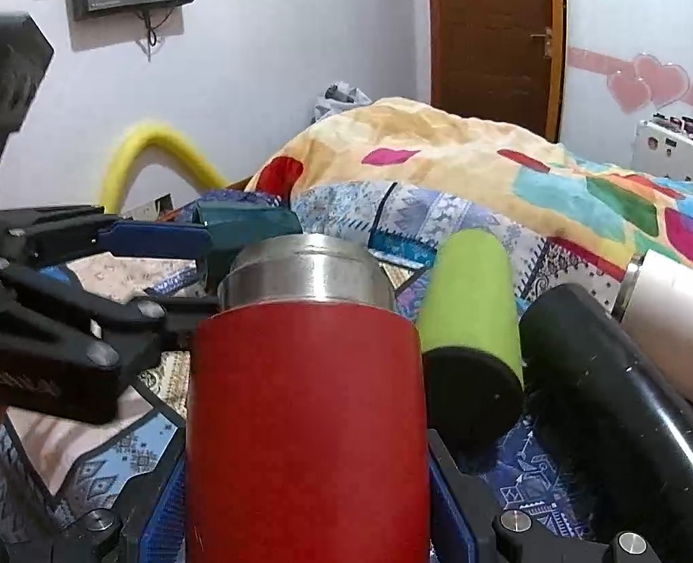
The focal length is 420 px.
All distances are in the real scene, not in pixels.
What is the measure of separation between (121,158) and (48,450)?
1171 millimetres

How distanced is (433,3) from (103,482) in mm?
2990

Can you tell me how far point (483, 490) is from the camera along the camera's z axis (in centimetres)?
8.1

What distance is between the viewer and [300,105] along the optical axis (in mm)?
1776

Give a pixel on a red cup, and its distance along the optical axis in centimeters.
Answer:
[309, 497], 6.7 centimeters

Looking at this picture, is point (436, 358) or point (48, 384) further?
point (436, 358)

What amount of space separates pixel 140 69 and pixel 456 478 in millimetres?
1420

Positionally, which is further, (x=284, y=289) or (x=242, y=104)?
(x=242, y=104)

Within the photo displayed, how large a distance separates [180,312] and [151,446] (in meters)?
0.13

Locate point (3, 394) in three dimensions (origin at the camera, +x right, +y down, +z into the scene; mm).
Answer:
(-84, 25, 76)

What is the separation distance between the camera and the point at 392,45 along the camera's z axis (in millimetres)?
2260

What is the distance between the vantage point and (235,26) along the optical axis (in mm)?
1349

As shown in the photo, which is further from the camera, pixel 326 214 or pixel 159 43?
pixel 159 43

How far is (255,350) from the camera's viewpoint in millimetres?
80

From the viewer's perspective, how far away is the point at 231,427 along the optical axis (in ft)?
0.25

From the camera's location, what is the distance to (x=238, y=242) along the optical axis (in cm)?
32.3

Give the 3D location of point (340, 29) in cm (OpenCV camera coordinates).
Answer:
(0.2, -126.6, 184.4)

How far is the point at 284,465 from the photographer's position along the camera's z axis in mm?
70
